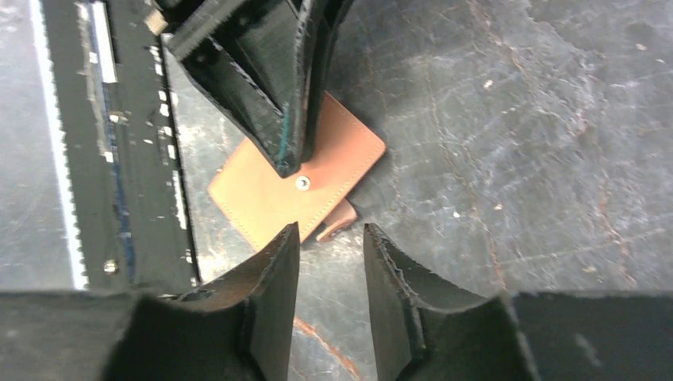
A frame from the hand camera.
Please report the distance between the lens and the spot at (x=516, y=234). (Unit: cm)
approx. 20 centimetres
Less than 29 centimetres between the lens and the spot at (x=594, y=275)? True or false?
true
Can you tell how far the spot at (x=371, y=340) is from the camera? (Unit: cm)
approx. 23 centimetres
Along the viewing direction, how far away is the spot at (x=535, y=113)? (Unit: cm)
approx. 19 centimetres
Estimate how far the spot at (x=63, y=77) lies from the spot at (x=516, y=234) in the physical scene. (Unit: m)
approx. 0.38 metres
